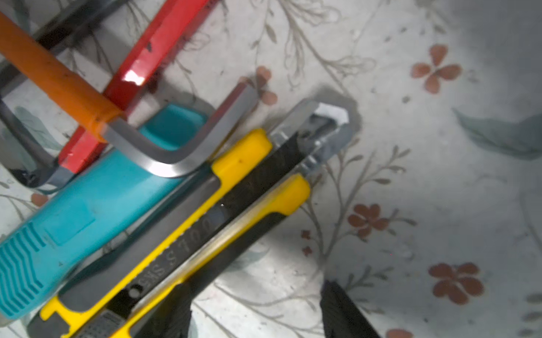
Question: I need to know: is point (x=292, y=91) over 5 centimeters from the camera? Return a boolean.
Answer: true

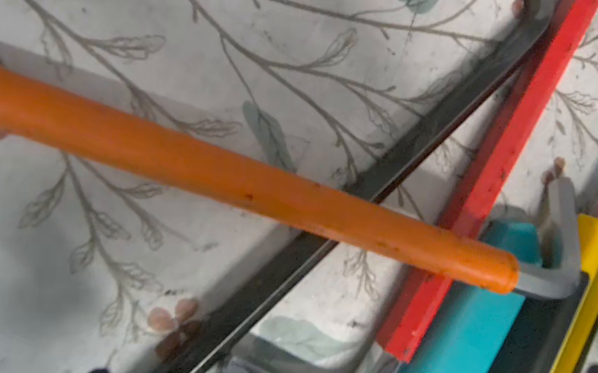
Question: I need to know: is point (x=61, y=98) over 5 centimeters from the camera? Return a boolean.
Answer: true

